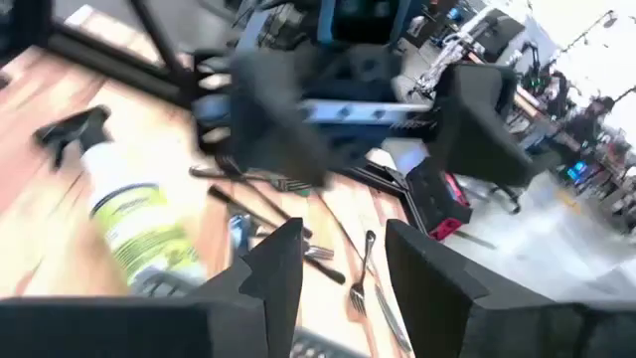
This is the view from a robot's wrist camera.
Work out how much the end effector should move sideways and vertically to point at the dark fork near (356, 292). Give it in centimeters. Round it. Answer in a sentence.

The gripper is lined up with the dark fork near (356, 292) once it moves 5 centimeters right and 27 centimeters down.

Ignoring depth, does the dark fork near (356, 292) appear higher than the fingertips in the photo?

No.

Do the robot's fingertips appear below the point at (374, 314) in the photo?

No.

